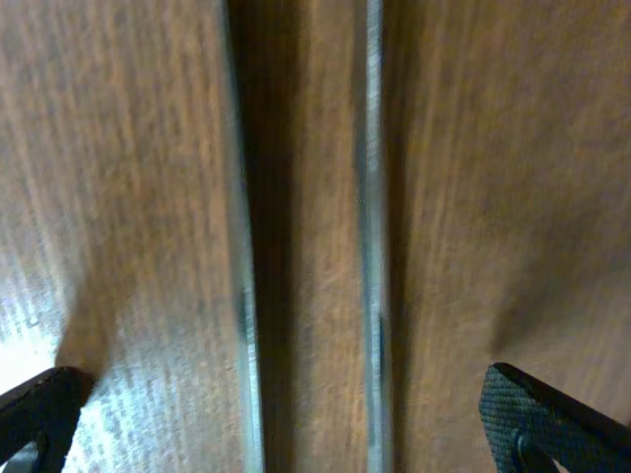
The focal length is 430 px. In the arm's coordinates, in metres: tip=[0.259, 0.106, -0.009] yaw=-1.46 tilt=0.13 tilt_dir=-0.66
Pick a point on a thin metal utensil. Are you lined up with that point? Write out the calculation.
Thin metal utensil: at (373, 277)
Going straight down, the gripper lands at: (276, 370)
Error right in the image ≈ 0.022 m
Error up in the image ≈ 0.024 m
Image right, in the arm's axes = (cos(yaw), sin(yaw)) = (cos(-1.46), sin(-1.46)) = (0.111, -0.994)
Image up, in the arm's axes = (-sin(yaw), cos(yaw)) = (0.994, 0.111)
Move = error right × image right + error up × image up = 0.022 × (0.111, -0.994) + 0.024 × (0.994, 0.111) = (0.026, -0.019) m
Goal = tip + move = (0.259, 0.106) + (0.026, -0.019) = (0.285, 0.087) m
Length of the move = √(0.026² + (-0.019)²) = 0.032 m
Lined up (within 0.02 m)? 0.032 ≥ 0.02, so no
